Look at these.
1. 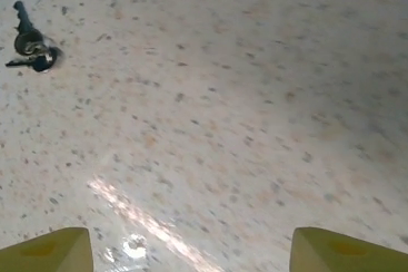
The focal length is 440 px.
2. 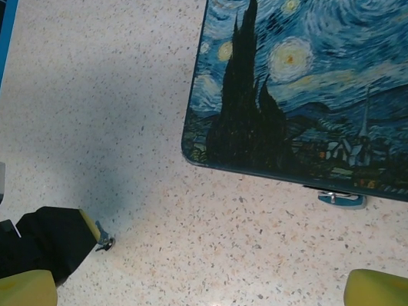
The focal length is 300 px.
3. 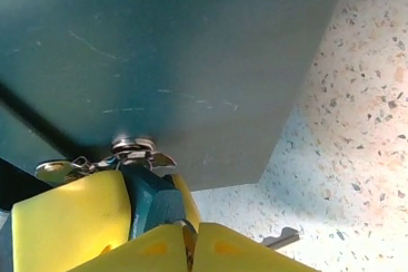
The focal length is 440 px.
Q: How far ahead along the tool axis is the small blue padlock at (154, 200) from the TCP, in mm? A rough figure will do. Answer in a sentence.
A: The approach depth from the fingertips to the small blue padlock at (154, 200) is about 11 mm.
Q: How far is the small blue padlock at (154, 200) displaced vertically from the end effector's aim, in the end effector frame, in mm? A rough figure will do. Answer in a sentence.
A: In the eye-in-hand camera, the up/down gap between the gripper's aim and the small blue padlock at (154, 200) is 4 mm up.
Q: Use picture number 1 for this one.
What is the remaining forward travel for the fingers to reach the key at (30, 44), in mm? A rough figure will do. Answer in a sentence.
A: The approach depth from the fingertips to the key at (30, 44) is about 133 mm.
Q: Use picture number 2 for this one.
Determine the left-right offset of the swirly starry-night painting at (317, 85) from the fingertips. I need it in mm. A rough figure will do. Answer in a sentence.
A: Compared with the fingertips, the swirly starry-night painting at (317, 85) sits off to the side by 57 mm right.
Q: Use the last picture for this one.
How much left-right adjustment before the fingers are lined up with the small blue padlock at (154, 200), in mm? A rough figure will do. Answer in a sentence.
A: Measured left/right from the fingertips, the small blue padlock at (154, 200) sits 8 mm left.
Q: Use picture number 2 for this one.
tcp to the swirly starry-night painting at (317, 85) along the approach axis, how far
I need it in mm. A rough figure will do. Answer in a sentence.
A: The remaining forward travel before the fingers are even with the swirly starry-night painting at (317, 85) is 78 mm.
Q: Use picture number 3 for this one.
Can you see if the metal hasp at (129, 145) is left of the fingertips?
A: Yes
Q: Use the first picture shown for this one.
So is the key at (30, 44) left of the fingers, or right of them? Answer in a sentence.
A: Relative to my fingers, the key at (30, 44) is on my left.
